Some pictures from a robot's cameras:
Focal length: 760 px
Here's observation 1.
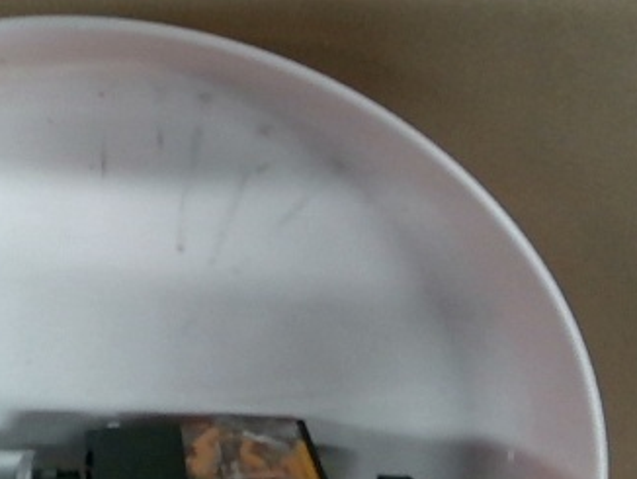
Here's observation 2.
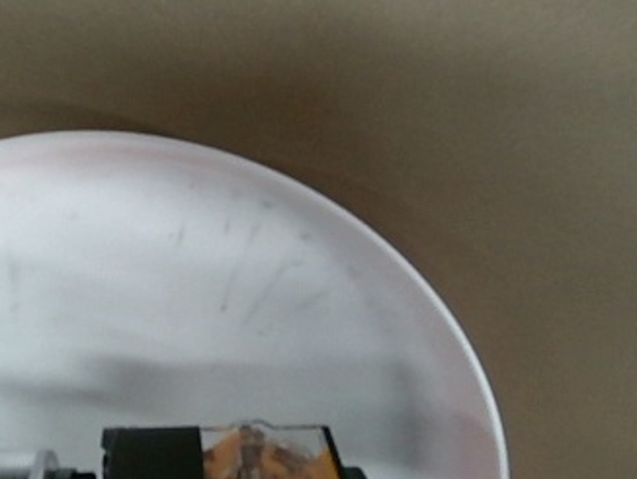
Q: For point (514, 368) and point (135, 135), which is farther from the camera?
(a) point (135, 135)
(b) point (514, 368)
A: b
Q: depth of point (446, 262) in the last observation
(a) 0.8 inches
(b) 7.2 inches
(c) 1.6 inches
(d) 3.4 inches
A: b
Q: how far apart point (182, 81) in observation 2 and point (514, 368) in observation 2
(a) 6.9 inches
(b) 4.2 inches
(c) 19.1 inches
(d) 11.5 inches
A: b
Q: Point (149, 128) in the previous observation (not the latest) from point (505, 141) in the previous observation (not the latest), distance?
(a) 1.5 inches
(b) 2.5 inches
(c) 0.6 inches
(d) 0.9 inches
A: b
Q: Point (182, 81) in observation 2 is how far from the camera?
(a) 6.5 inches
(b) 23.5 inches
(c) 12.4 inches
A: a
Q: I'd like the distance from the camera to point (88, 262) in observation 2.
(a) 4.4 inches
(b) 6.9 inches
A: b
